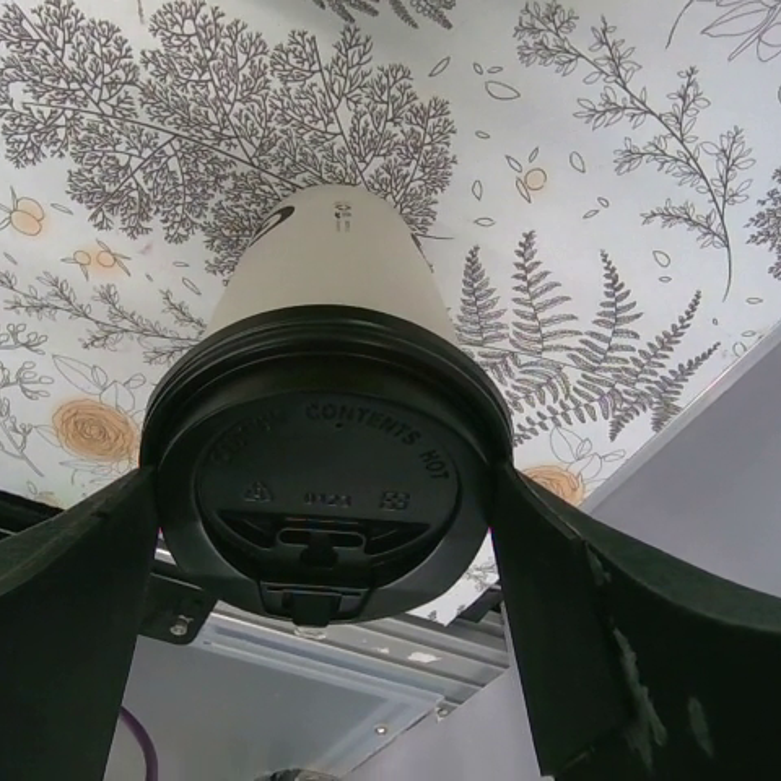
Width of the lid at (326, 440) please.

Best guess: 3.1 in.

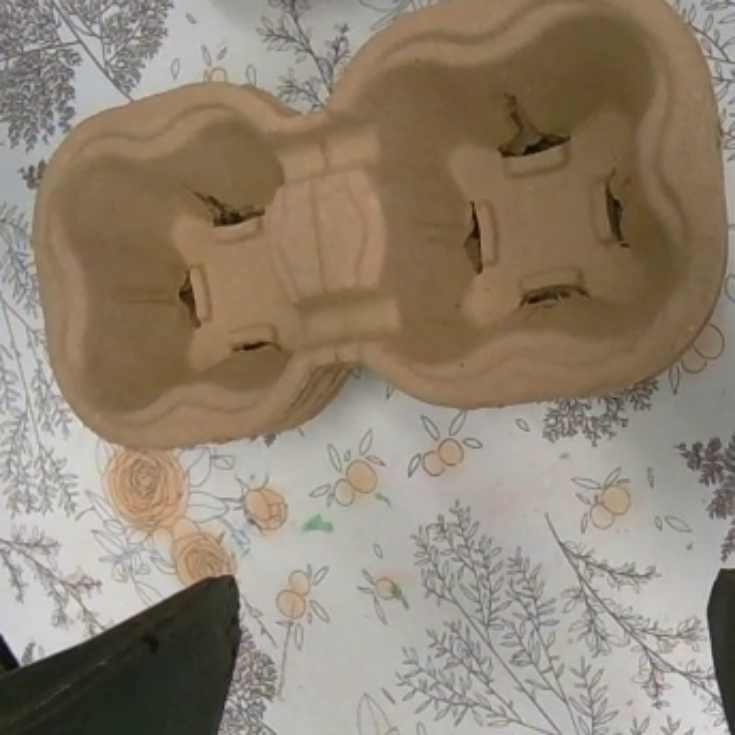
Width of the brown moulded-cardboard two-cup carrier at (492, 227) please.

Best guess: 3.6 in.

